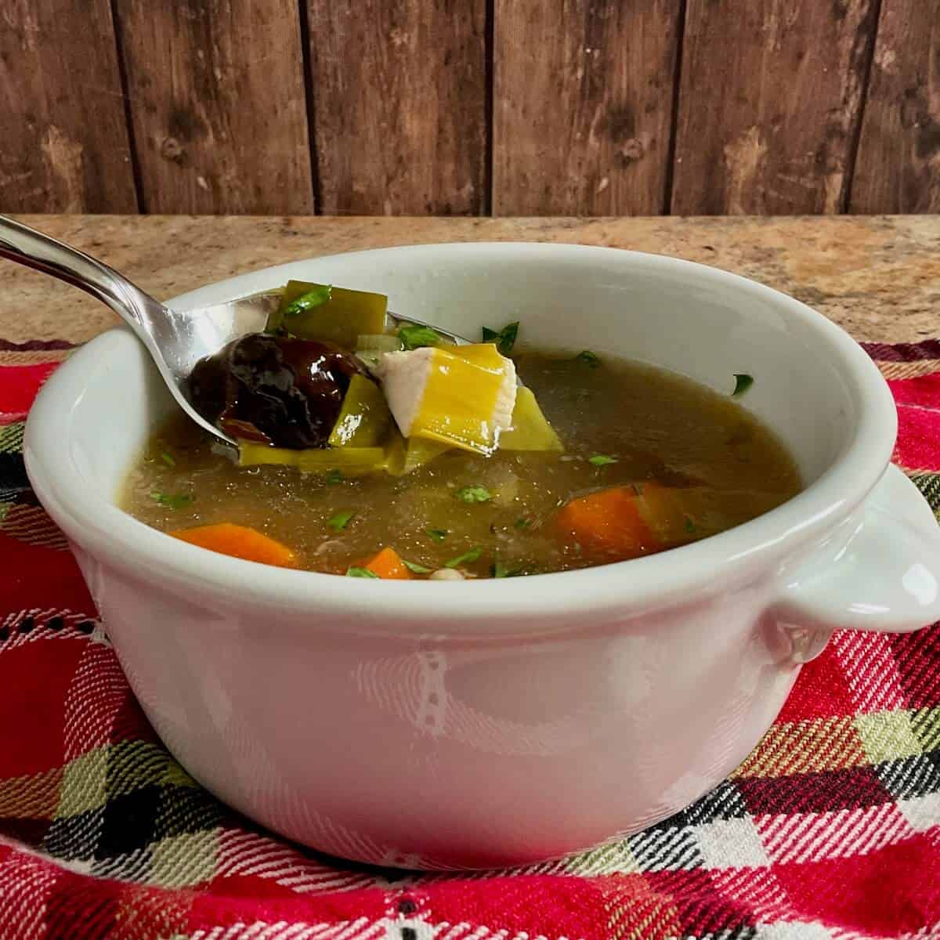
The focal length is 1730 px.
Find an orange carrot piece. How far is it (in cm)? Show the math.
Pixel: (239, 544)
Endpoints: (170, 532), (295, 556)
Size in pixels = √((295 - 170)² + (556 - 532)²) = 127 px
Real size ≈ 2.0 cm
Depth = focal length × real size / size in pixels = 1730 × 2.0 / 127 = 27.2 cm
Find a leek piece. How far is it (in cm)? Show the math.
Pixel: (314, 457)
Endpoints: (239, 454), (384, 461)
Size in pixels = √((384 - 239)² + (461 - 454)²) = 145 px
Real size ≈ 2.5 cm
Depth = focal length × real size / size in pixels = 1730 × 2.5 / 145 = 29.8 cm
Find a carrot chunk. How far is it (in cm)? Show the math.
Pixel: (630, 520)
Endpoints: (558, 526), (697, 512)
Size in pixels = √((697 - 558)² + (526 - 512)²) = 140 px
Real size ≈ 2.2 cm
Depth = focal length × real size / size in pixels = 1730 × 2.2 / 140 = 27.2 cm
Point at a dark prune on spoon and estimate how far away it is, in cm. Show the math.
Pixel: (273, 389)
Endpoints: (191, 389), (363, 372)
Size in pixels = √((363 - 191)² + (389 - 372)²) = 173 px
Real size ≈ 3.0 cm
Depth = focal length × real size / size in pixels = 1730 × 3.0 / 173 = 30.0 cm
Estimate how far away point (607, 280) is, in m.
0.329
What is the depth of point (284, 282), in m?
0.319
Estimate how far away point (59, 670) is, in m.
0.285
